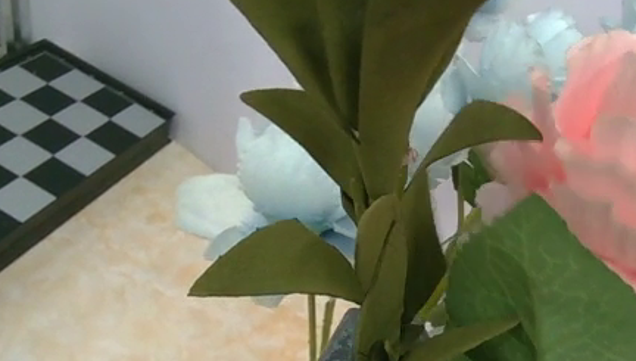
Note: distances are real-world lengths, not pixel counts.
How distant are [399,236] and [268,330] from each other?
473mm

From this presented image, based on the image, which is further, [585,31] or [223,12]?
[223,12]

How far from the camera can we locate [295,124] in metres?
0.104

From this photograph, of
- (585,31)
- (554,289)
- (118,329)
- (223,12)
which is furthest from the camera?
(223,12)

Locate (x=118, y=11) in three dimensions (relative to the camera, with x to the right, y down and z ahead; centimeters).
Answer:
(-19.1, -16.3, 66.6)

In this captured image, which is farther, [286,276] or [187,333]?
[187,333]

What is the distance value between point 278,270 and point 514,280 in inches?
1.45

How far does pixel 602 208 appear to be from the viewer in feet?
0.320

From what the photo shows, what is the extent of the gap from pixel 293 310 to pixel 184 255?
110 millimetres

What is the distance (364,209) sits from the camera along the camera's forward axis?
101mm

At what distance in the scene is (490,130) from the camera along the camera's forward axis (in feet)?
0.346

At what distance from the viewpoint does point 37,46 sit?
0.688 meters

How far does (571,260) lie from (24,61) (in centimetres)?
67.1

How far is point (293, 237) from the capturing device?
0.340 feet

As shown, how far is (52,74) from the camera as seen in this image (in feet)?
2.183

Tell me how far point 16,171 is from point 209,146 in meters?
0.178

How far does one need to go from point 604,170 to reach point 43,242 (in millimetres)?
546

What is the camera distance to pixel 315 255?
103 millimetres

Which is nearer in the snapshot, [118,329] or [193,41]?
[118,329]

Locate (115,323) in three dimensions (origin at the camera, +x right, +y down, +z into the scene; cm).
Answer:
(-16.0, 11.5, 52.6)

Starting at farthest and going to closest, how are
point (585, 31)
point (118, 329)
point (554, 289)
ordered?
1. point (118, 329)
2. point (585, 31)
3. point (554, 289)

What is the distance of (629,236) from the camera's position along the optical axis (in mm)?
95

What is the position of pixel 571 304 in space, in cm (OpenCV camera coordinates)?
(3.8, 1.8, 8.9)
